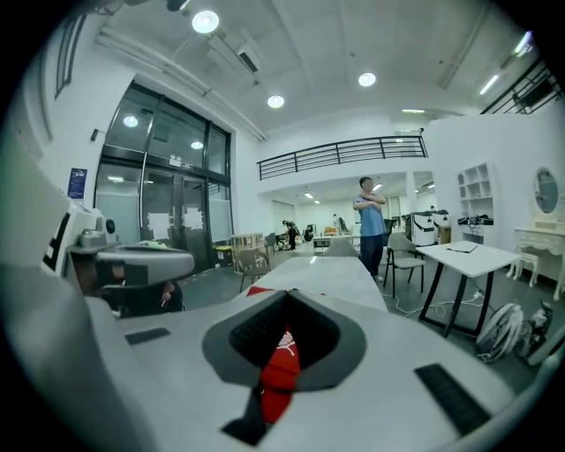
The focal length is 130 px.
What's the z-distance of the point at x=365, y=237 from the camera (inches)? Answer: 70.0
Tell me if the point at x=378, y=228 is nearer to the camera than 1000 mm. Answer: no
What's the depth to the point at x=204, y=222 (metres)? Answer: 3.161
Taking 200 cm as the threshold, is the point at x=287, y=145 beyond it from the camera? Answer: yes
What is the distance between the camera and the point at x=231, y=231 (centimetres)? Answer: 396.4
